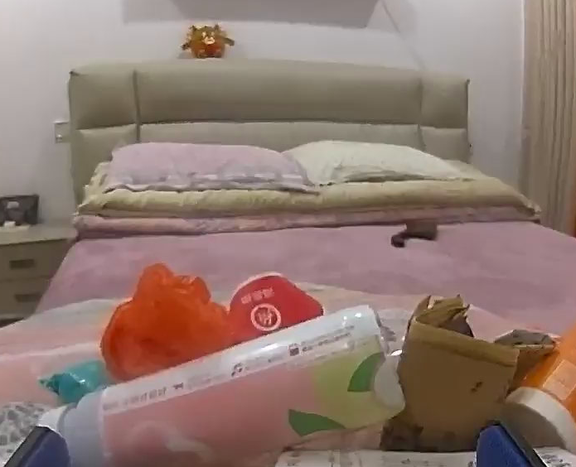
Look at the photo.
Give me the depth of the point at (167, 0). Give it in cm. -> 213.0cm
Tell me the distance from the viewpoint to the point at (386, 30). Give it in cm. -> 241.5cm
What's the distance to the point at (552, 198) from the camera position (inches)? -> 94.0in
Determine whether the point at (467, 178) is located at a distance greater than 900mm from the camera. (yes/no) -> yes
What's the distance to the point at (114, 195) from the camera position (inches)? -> 61.1in
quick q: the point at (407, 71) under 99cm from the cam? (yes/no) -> no
